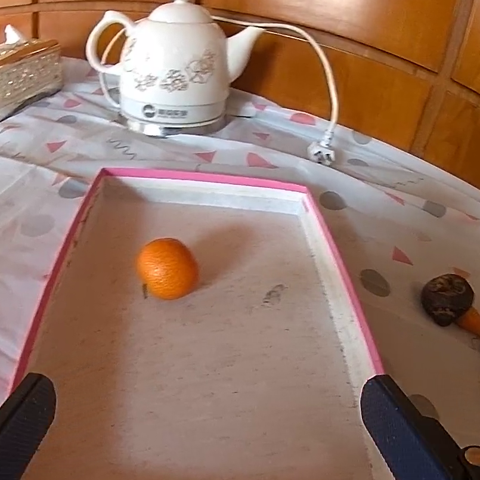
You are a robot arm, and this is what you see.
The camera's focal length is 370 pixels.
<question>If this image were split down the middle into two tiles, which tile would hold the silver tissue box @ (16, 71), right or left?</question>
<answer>left</answer>
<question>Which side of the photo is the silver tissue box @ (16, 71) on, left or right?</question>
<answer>left</answer>
